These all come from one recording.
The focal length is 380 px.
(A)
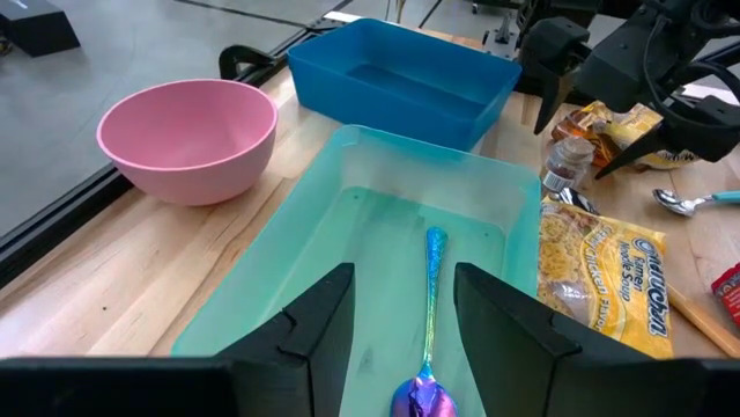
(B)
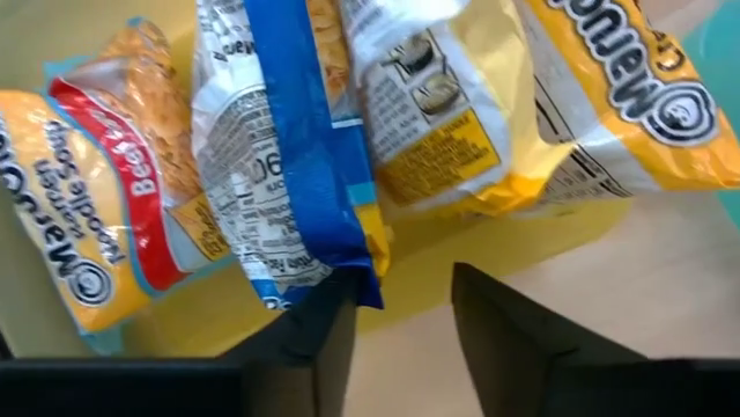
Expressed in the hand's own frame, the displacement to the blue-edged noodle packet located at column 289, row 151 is 3.1 centimeters to the left, 3.8 centimeters up and 0.5 centimeters back.
